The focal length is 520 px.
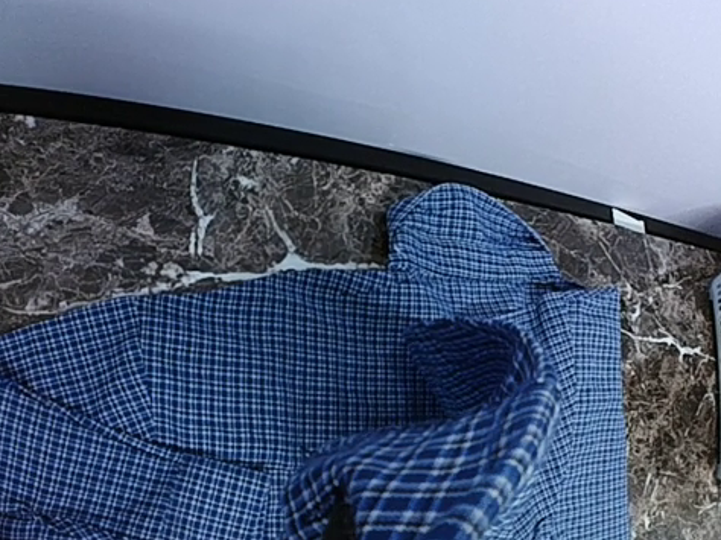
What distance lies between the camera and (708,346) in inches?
22.30

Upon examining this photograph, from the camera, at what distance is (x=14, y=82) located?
306mm

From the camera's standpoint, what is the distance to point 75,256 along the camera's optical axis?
0.293 m

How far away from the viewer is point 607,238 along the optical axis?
1.730 feet

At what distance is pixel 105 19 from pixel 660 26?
1.227ft

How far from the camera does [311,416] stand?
0.323 meters

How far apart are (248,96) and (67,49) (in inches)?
5.48

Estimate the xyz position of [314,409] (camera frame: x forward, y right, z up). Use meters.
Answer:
(0.325, -0.029, -0.089)

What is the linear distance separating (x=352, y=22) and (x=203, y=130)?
0.148 meters

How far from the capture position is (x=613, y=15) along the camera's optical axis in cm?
29.2

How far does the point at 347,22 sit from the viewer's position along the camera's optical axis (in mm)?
302

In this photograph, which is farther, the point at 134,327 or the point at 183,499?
the point at 134,327

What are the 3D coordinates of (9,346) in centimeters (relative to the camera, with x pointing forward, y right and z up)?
(25.6, -20.4, -4.7)

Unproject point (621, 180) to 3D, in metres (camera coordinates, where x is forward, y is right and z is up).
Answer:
(0.516, 0.285, 0.095)

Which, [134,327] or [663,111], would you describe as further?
[663,111]

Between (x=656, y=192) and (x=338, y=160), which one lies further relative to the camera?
(x=656, y=192)

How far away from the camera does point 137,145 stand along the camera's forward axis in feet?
1.089

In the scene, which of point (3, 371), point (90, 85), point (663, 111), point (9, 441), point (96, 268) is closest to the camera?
point (9, 441)

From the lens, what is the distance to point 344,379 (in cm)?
34.1

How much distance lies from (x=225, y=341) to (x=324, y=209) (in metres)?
0.127

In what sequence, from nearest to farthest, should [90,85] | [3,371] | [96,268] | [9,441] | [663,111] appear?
[9,441] → [3,371] → [96,268] → [90,85] → [663,111]

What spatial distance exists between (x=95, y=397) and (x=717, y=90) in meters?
0.524

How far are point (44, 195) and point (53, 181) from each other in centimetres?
1.2
